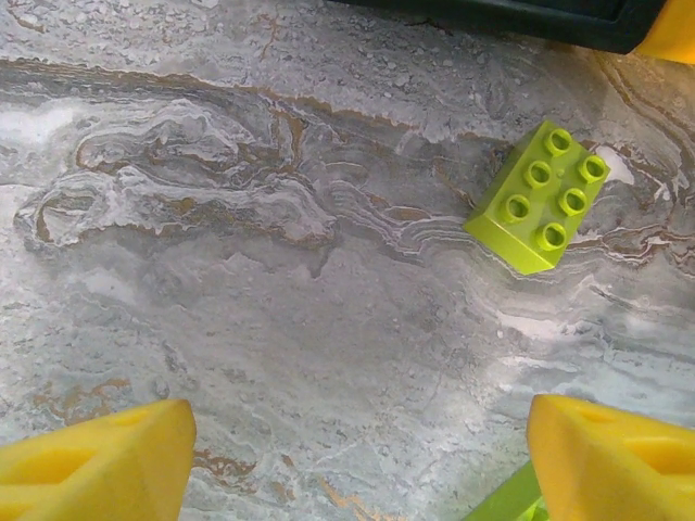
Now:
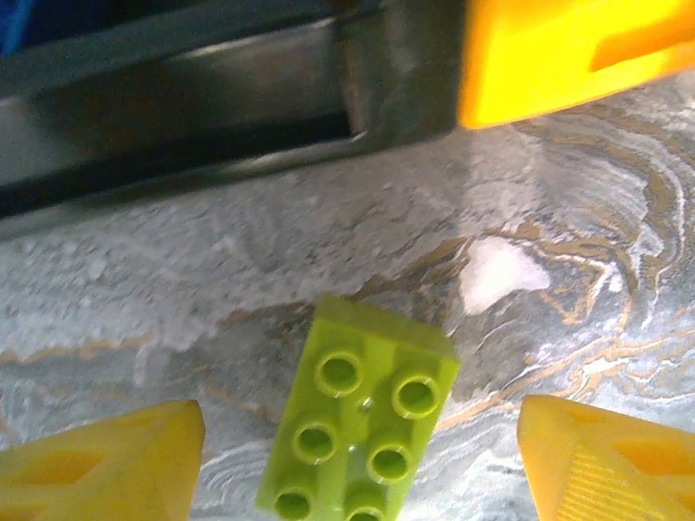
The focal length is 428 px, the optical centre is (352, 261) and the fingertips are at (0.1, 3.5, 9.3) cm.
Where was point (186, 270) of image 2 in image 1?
[450, 101]
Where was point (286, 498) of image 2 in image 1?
[514, 202]
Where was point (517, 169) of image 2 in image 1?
[622, 120]
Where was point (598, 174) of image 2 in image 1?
[659, 137]
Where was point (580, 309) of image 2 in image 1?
[648, 203]
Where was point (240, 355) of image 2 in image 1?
[464, 158]
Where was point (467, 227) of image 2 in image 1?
[597, 137]
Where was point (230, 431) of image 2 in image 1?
[442, 203]
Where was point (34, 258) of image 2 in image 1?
[368, 62]
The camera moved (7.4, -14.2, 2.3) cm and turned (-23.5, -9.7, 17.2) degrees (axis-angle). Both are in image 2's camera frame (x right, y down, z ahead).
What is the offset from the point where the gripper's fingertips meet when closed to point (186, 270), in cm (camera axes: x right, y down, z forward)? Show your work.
Same point in image 1: (450, 101)
Lens distortion: small
Corrected for the turn = (450, 101) rotated by (23.5, 9.7, -17.2) degrees = (470, -217)
Shift in y = -217 - 270 = -487 px
Pixels from centre = -217 - 261 = -478 px
Depth = (focal length * move down - pixels from centre * move ahead) / shift = (428 * (-14.2) - (-478) * 2.3) / (-487) = (-6077.6 - (-1099.4)) / (-487) = -4978.2 / (-487) = 10.2 cm
Right of the camera = (x - centre x) * depth / focal length = (186 - 352) * 10.2 / 428 = -4.0 cm
Down from the camera = (y - centre y) * depth / focal length = (270 - 261) * 10.2 / 428 = 0.2 cm
Offset = (right, down, depth) - fingertips = (-4.0, 0.2, 10.2) - (0.1, 3.5, 9.3) = (-4.1, -3.3, 0.9) cm
Would closing now pinch that exact spot? no
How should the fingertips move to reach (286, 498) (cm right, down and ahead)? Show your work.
Same point in image 1: (514, 202)
Lens distortion: small
Corrected for the turn = (514, 202) rotated by (23.5, 9.7, -17.2) degrees = (582, -90)
Shift in y = -90 - 498 = -588 px
Pixels from centre = -90 - 261 = -351 px
Depth = (focal length * move down - pixels from centre * move ahead) / shift = (428 * (-14.2) - (-351) * 2.3) / (-588) = (-6077.6 - (-807.3)) / (-588) = -5270.3 / (-588) = 9.0 cm
Right of the camera = (x - centre x) * depth / focal length = (286 - 352) * 9.0 / 428 = -1.4 cm
Down from the camera = (y - centre y) * depth / focal length = (498 - 261) * 9.0 / 428 = 5.0 cm
Offset = (right, down, depth) - fingertips = (-1.4, 5.0, 9.0) - (0.1, 3.5, 9.3) = (-1.5, 1.5, -0.3) cm
Would closing now pinch that exact spot? maybe
